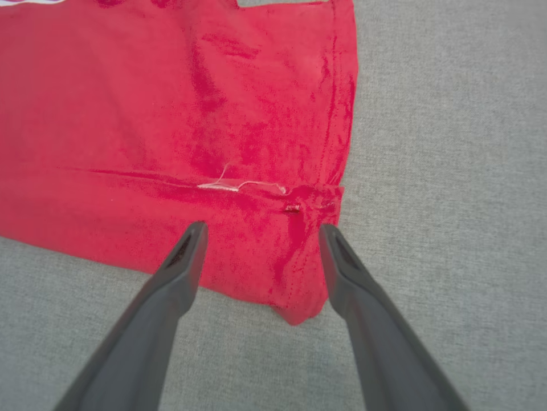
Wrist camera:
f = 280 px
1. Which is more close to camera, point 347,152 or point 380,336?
point 380,336
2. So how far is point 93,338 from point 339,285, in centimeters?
17.1
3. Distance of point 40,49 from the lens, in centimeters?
24.8
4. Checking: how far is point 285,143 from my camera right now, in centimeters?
19.6
